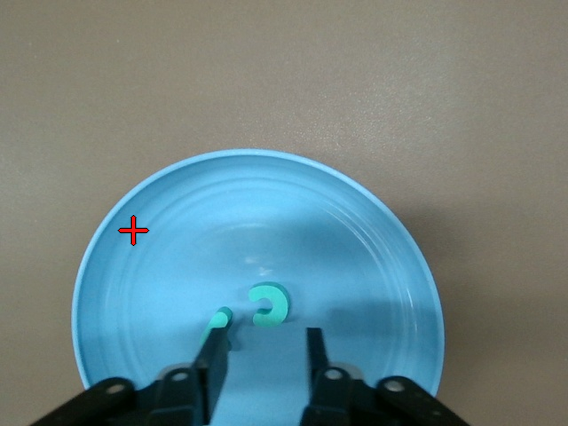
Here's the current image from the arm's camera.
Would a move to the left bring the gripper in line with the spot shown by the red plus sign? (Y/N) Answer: Y
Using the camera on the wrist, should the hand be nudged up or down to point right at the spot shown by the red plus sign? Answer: Move the hand up.
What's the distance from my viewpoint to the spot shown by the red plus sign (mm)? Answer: About 188 mm.
